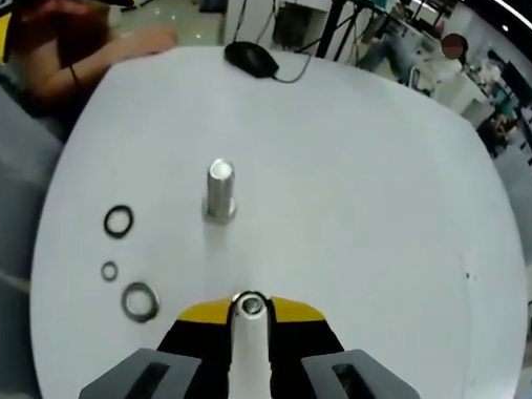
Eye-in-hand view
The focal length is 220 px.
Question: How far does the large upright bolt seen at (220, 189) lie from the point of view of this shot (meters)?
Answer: Somewhere near 0.160 m.

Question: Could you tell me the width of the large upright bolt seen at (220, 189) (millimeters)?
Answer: 20 mm wide.

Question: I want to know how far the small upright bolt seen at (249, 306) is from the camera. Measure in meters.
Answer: I'd say 0.126 m.

